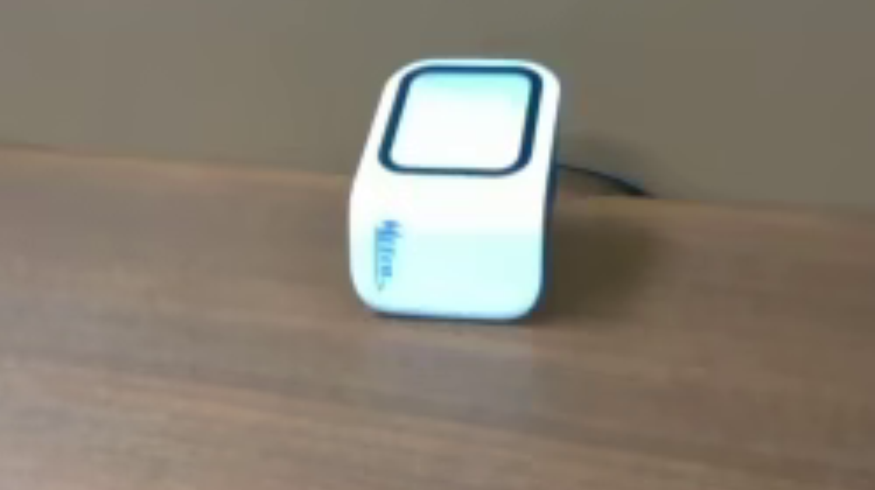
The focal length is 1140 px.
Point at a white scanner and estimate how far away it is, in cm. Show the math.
Pixel: (463, 145)
Opposite edges: (355, 181), (551, 194)
Span in the image = sqrt((551 - 355)^2 + (194 - 181)^2) = 196 px
Physical span: about 9.0 cm
Distance = focal length * physical span / span in the image = 1140 * 9.0 / 196 = 52.3 cm
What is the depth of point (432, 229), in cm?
50.9
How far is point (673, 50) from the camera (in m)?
0.604
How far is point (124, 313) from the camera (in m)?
0.552
